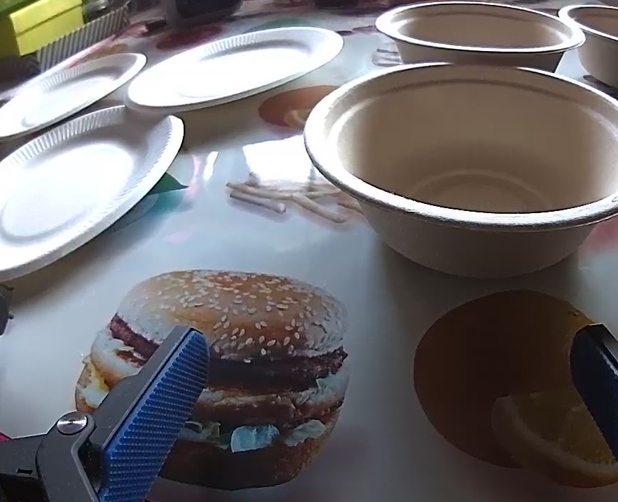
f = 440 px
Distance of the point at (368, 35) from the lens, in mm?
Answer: It's 379 mm away.
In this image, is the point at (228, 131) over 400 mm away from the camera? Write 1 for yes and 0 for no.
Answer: 0
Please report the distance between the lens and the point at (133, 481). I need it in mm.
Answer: The camera is 74 mm from the point at (133, 481).
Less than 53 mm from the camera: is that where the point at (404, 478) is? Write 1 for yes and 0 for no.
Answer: 0
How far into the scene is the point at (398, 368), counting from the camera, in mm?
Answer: It's about 127 mm away.
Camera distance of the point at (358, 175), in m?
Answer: Its depth is about 0.169 m.
